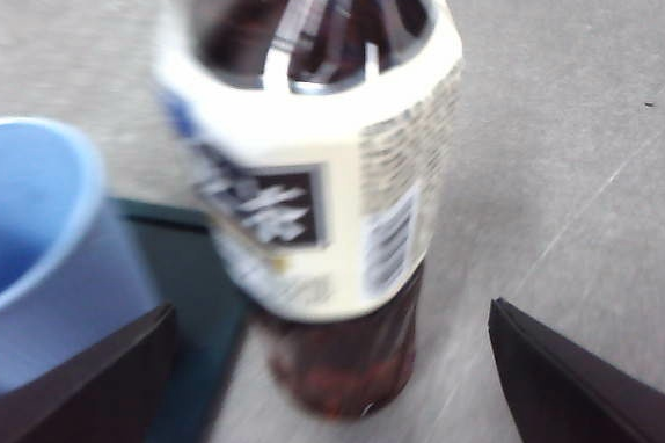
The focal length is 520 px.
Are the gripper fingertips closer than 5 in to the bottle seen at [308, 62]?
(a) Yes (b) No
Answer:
(a) Yes
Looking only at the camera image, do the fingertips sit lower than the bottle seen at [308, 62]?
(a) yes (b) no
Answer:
(a) yes
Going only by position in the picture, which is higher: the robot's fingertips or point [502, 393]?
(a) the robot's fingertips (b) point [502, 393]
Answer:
(a) the robot's fingertips
